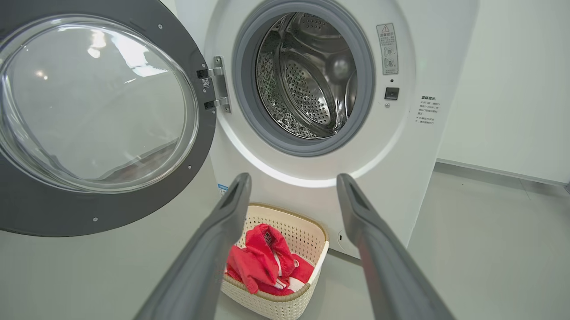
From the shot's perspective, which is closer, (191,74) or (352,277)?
(191,74)

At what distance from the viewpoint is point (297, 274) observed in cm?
51.6

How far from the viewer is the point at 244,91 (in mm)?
517

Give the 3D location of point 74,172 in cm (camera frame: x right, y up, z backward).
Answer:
(-31.3, -2.0, -31.6)

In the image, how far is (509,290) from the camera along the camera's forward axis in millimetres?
496

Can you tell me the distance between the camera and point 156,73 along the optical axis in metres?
0.371

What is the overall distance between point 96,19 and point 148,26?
0.254 feet

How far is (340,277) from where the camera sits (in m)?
0.551

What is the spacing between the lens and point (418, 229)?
68.0 centimetres

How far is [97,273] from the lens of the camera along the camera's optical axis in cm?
57.9

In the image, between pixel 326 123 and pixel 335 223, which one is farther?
pixel 326 123

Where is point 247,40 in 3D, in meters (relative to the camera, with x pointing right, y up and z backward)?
(-0.074, 0.243, -0.445)

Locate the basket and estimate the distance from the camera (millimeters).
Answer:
[307, 231], 554 millimeters

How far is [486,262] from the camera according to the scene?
566 millimetres

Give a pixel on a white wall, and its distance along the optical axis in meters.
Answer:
[512, 89], 0.689 meters

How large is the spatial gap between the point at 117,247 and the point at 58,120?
1.748ft

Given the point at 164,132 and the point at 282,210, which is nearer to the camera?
the point at 164,132

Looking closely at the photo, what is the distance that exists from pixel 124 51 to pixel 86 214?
10.64 inches

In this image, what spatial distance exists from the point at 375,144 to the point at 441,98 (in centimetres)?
13.1
